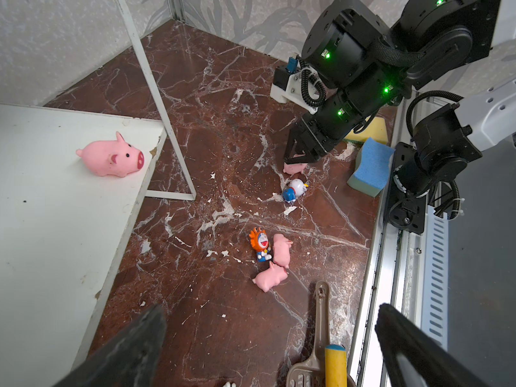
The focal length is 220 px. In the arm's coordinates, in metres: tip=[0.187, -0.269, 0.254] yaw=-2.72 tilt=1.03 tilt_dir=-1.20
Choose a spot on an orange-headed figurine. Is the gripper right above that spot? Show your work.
Orange-headed figurine: at (260, 242)
Going straight down, the gripper lands at: (254, 332)
Error right in the picture ≈ 0.005 m
Error up in the picture ≈ 0.112 m
Picture right, in the arm's axes = (cos(yaw), sin(yaw)) = (cos(-2.72), sin(-2.72)) = (-0.912, -0.409)
Picture up, in the arm's axes = (-sin(yaw), cos(yaw)) = (0.409, -0.912)
Move = error right × picture right + error up × picture up = 0.005 × (-0.912, -0.409) + 0.112 × (0.409, -0.912) = (0.041, -0.104) m
Goal = tip + move = (0.187, -0.269) + (0.041, -0.104) = (0.228, -0.373) m
Distance to move = √(0.041² + (-0.104)²) = 0.112 m
Lined up (within 0.02 m)? 0.112 ≥ 0.02, so no
